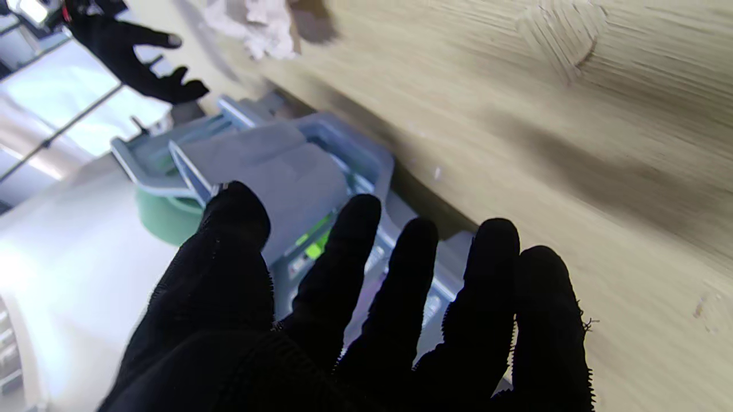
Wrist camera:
The distance between the camera and pixel x=43, y=110 comes out to 2.261 metres.
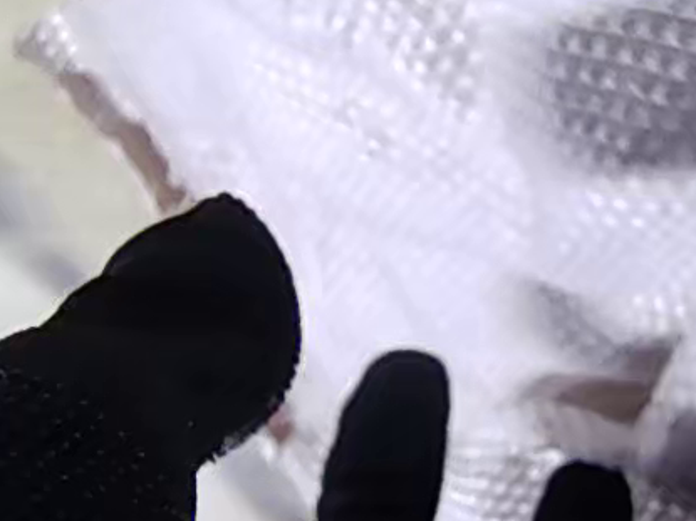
The distance between the camera and pixel x=88, y=99 comes out to 0.273 metres.
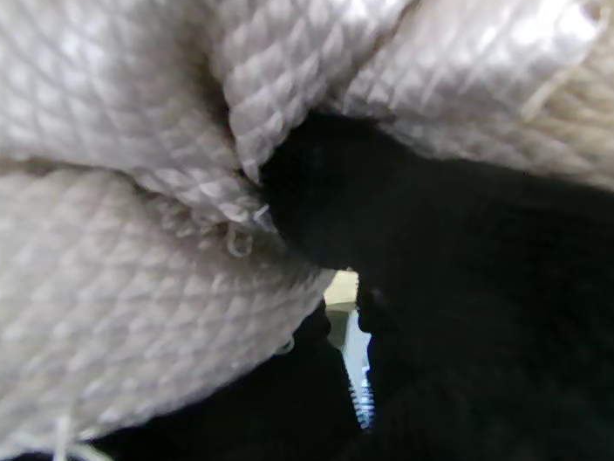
The distance between the camera and pixel x=371, y=99 comes out to 0.074 metres.
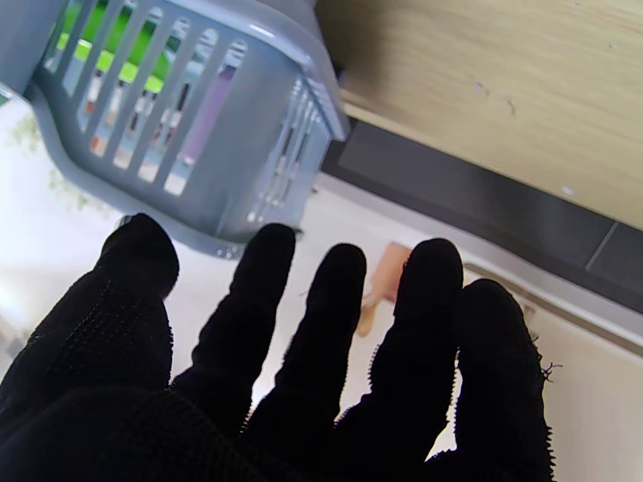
The distance between the camera and pixel x=389, y=114 comes out to 0.489 metres.
